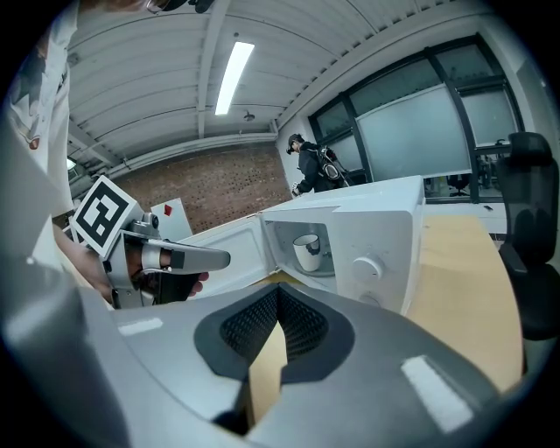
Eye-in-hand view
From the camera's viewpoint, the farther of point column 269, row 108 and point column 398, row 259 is point column 269, row 108.
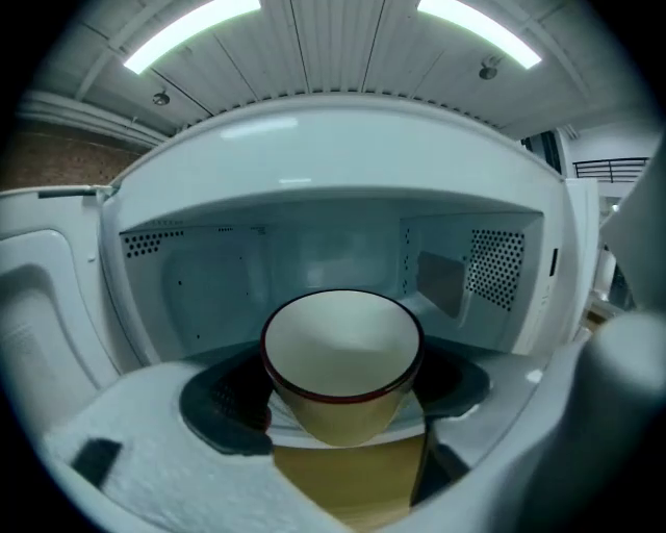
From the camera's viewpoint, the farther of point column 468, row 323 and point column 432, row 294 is point column 432, row 294.
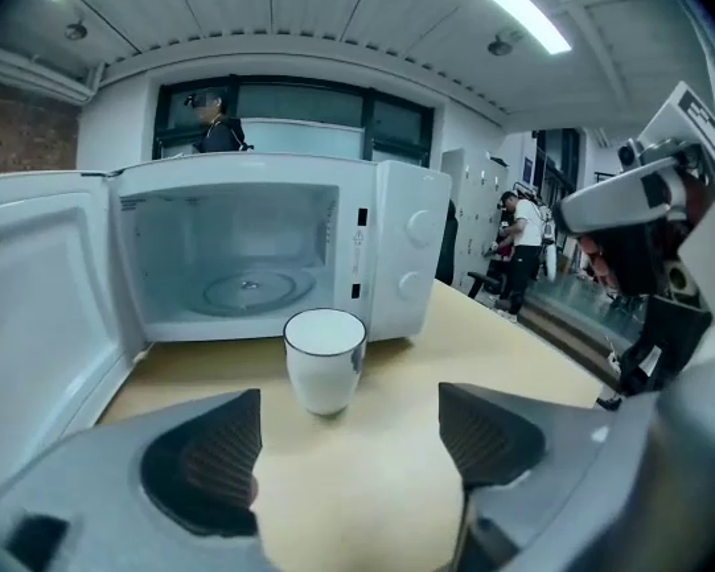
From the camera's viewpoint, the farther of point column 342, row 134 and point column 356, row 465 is point column 342, row 134.
